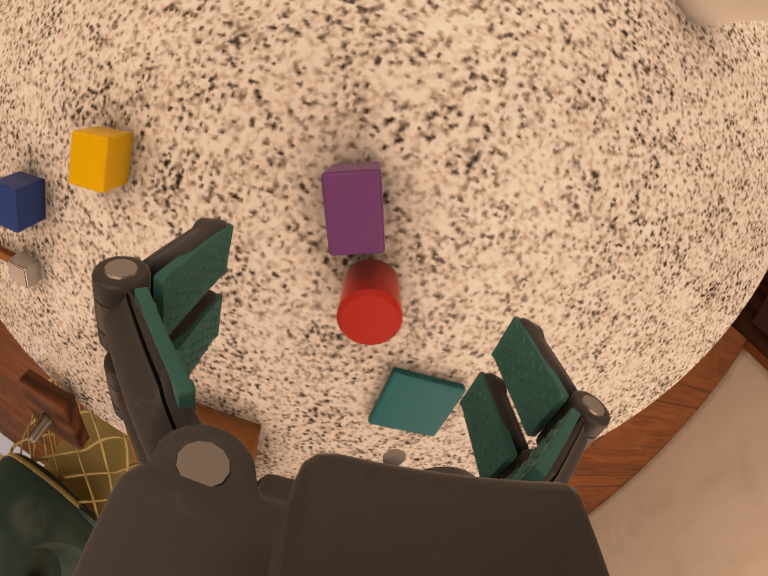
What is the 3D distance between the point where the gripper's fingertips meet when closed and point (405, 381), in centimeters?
23.2

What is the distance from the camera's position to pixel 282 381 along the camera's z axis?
1.204ft

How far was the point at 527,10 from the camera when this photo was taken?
7.97 inches

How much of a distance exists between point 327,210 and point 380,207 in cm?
3.6

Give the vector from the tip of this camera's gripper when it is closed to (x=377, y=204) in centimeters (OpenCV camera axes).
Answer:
(0.5, -7.1, 9.5)

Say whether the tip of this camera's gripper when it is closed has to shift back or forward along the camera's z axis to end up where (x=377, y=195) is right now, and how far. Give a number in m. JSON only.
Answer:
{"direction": "forward", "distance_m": 0.092}

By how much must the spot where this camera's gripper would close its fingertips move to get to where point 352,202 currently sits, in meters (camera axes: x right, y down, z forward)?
(-0.012, -0.072, 0.094)

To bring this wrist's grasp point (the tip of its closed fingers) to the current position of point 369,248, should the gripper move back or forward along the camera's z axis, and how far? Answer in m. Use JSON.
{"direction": "forward", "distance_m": 0.109}

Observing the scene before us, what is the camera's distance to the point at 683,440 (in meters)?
1.637

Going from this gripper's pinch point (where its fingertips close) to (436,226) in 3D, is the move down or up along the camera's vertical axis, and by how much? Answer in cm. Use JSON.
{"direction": "up", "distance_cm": 6.7}

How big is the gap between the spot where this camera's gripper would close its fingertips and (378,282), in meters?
0.130

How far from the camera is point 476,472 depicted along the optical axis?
45.4 centimetres

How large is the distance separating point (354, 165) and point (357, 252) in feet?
0.208

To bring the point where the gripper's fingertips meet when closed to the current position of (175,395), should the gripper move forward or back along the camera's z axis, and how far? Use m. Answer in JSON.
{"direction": "back", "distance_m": 0.082}

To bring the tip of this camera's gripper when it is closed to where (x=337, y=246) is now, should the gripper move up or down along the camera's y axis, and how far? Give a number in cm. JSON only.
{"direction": "up", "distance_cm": 4.4}

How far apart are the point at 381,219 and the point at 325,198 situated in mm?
40

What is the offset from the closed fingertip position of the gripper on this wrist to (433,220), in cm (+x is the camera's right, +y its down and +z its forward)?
(5.0, -7.1, 15.1)

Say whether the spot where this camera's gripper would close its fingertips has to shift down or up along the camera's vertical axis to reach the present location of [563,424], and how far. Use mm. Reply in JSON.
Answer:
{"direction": "down", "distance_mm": 21}

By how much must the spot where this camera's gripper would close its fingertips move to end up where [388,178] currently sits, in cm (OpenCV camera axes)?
(1.3, -10.2, 13.5)

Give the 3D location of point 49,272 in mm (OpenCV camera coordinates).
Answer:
(-421, -19, 302)
